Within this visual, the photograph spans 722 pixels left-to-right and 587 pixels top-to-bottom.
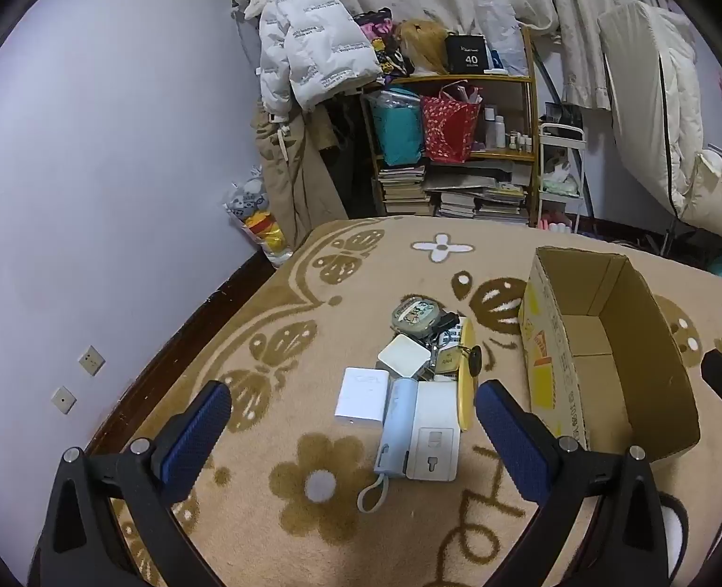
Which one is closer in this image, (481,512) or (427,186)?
(481,512)

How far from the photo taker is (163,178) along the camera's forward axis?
88.7 cm

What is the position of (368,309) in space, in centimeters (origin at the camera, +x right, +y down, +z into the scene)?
(1.1, 2.4, 43.0)

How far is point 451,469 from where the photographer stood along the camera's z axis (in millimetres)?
229

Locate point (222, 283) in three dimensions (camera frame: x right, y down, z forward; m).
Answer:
(-0.649, -0.050, 1.253)

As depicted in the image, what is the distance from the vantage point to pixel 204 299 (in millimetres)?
1179

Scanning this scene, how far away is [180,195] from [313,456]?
1.132 m

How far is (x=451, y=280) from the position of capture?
0.444 meters

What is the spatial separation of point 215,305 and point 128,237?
52.5 centimetres

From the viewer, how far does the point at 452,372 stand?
304mm

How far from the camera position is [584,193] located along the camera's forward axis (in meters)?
1.084

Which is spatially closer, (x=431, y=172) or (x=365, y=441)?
(x=365, y=441)

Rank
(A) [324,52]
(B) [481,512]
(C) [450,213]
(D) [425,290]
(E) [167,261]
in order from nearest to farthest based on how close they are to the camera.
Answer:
1. (B) [481,512]
2. (D) [425,290]
3. (A) [324,52]
4. (E) [167,261]
5. (C) [450,213]

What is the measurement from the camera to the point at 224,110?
1032mm

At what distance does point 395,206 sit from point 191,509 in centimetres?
126.4

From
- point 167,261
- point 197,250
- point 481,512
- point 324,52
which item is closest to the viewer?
point 481,512

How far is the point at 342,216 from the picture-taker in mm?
1264

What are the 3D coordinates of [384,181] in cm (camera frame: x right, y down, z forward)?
(10.1, -48.0, 118.2)

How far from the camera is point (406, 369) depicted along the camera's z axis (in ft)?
1.058

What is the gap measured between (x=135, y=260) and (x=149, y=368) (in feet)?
1.433

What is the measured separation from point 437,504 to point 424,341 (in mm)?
195

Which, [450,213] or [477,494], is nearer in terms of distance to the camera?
[477,494]

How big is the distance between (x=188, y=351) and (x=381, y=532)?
1.181m
